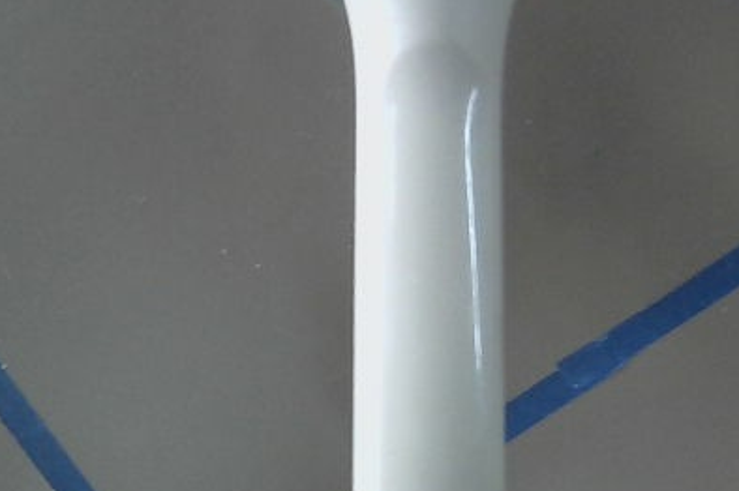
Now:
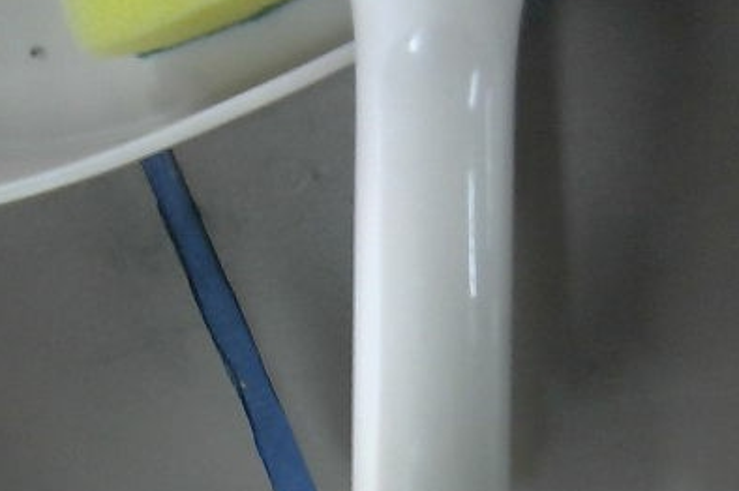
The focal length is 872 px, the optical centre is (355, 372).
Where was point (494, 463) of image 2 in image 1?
moved
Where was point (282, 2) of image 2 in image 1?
out of view
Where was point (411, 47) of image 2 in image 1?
moved
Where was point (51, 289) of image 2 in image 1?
out of view
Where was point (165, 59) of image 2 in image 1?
out of view
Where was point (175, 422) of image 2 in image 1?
out of view
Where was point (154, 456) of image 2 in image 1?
out of view
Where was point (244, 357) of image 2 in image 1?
out of view
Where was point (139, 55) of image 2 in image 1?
out of view
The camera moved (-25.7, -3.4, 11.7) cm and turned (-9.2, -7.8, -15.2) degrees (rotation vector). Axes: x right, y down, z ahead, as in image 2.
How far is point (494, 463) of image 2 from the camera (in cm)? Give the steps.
In image 1: it moved, so can't triangulate
Depth by eye ≈ 12.4 cm
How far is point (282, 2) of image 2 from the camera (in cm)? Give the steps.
In image 1: out of view, so can't triangulate
Depth by eye ≈ 17.5 cm
